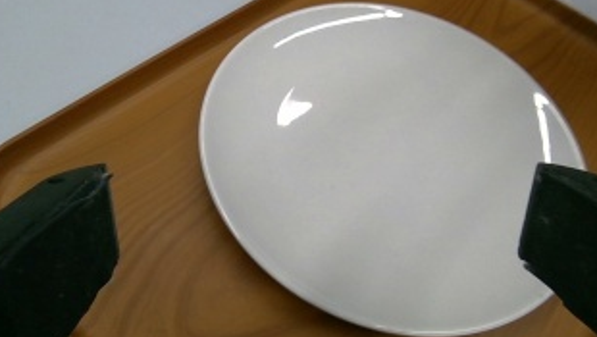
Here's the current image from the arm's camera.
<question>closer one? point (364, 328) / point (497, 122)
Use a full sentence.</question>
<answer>Between point (497, 122) and point (364, 328), the nearer to the camera turns out to be point (364, 328).</answer>
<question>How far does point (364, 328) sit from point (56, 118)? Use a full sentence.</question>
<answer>Point (56, 118) and point (364, 328) sit about 182 millimetres from each other.</answer>
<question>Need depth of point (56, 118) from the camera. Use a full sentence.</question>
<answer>The range from the camera to point (56, 118) is 209 millimetres.</answer>
